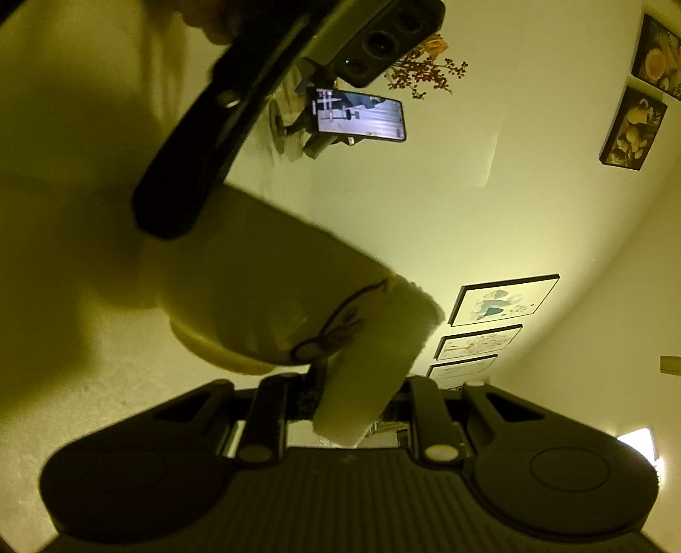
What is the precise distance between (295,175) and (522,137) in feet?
2.726

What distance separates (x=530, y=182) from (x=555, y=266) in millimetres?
742

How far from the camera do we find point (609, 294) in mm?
1593

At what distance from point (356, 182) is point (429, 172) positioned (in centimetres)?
25.1

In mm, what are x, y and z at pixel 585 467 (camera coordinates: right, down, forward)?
(44, 35, 40)

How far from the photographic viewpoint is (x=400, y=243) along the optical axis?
4.299 feet

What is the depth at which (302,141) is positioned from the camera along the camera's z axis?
0.579 m

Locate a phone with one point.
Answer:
(360, 121)

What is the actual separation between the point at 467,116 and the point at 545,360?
2.486 meters

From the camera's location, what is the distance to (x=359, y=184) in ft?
3.420

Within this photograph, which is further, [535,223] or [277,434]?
[535,223]

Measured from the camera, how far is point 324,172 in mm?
985

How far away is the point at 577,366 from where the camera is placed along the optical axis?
6.614 feet

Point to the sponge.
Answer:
[370, 361]

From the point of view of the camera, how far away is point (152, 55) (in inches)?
3.69

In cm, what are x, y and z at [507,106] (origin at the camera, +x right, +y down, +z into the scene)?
(48.5, -55.3, 78.6)

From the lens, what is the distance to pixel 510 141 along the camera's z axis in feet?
2.948

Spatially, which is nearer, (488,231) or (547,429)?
(547,429)
